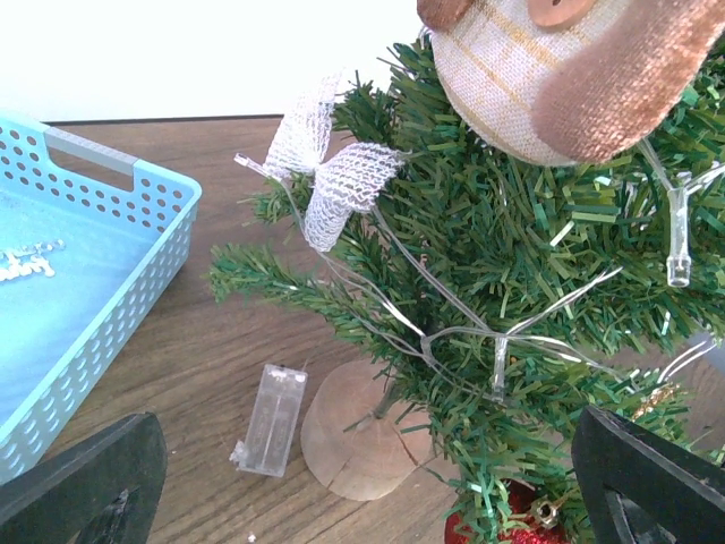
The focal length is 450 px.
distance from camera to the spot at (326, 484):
0.332 m.
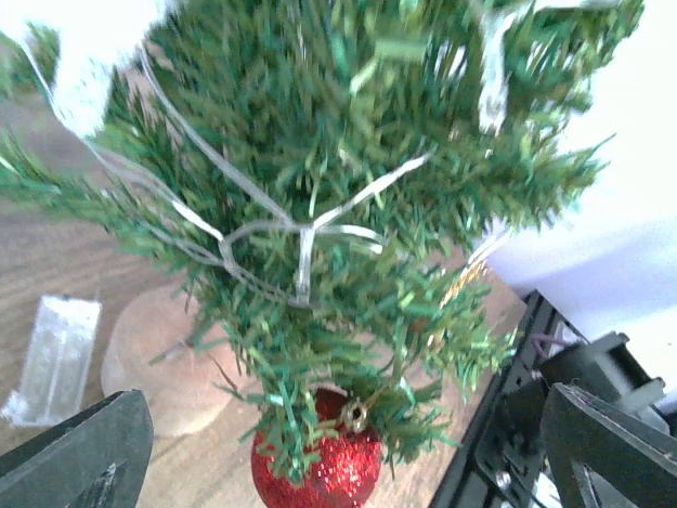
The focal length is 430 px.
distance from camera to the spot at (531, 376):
0.548 m.
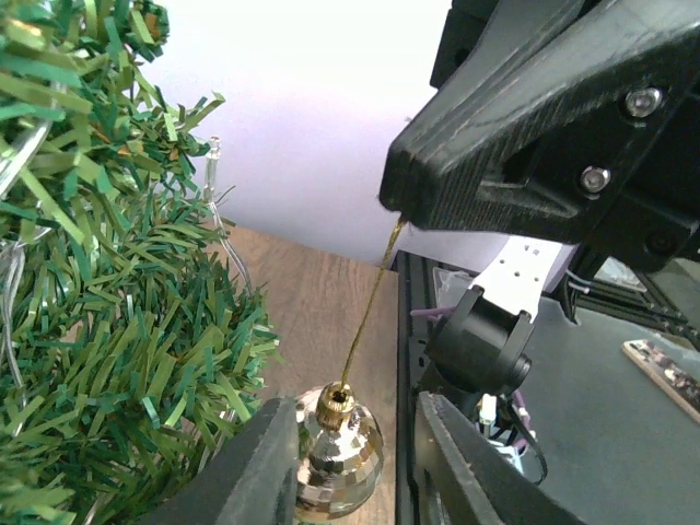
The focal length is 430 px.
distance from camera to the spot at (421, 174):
0.076 m.
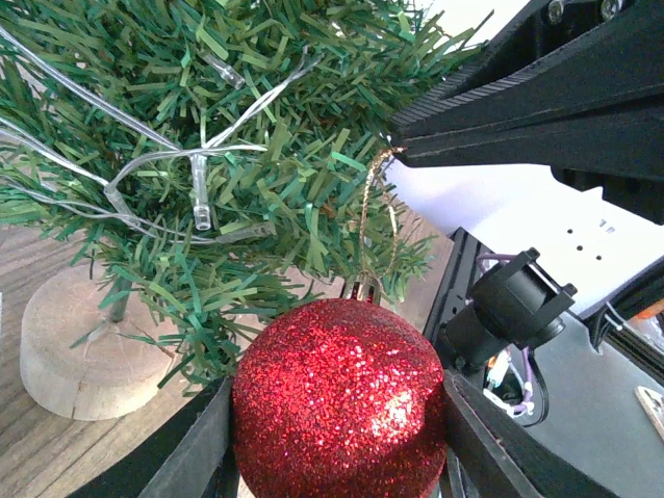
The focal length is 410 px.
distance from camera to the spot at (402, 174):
0.738 m.
